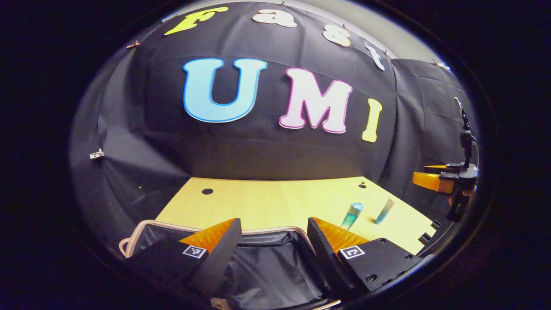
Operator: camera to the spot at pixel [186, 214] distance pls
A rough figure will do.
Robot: About 0.38 m.
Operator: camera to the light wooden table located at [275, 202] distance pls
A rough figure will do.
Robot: About 0.54 m.
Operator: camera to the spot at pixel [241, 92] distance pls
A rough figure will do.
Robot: About 0.47 m.
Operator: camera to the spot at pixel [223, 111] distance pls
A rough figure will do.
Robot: About 0.49 m.
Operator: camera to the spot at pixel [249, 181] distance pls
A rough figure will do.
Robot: About 0.69 m.
